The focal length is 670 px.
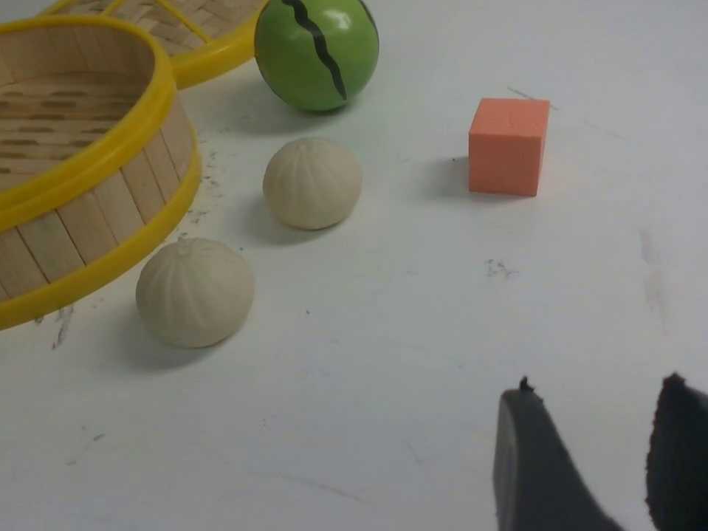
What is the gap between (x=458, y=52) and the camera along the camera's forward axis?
1.509 feet

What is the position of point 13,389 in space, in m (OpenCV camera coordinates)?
(-0.152, 0.055, 0.295)

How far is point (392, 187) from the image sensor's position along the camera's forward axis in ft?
1.182

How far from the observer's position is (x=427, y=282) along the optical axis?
30.3cm

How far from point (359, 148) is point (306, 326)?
139 mm

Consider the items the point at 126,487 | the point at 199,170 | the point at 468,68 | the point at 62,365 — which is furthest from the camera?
the point at 468,68

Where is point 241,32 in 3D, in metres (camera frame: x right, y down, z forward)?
(-0.081, -0.168, 0.484)

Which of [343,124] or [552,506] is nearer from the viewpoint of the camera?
[552,506]

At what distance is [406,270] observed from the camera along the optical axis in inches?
12.22

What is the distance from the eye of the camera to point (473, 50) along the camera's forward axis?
0.458 m

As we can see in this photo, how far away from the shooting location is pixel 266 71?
0.400 metres

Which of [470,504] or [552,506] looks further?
[470,504]

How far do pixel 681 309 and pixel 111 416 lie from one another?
0.234m

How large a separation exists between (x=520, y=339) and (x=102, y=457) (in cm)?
17.2

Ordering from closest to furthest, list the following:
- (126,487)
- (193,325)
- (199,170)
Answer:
(126,487) < (193,325) < (199,170)

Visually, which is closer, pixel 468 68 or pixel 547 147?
pixel 547 147

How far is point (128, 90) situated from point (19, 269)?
0.552ft

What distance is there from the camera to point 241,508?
0.234 m

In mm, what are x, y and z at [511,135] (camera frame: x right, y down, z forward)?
(73, -60, 314)

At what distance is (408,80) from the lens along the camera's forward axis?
1.454ft

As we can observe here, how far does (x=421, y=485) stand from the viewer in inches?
9.07

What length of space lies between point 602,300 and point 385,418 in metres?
0.103

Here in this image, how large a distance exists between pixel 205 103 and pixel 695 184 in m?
0.310
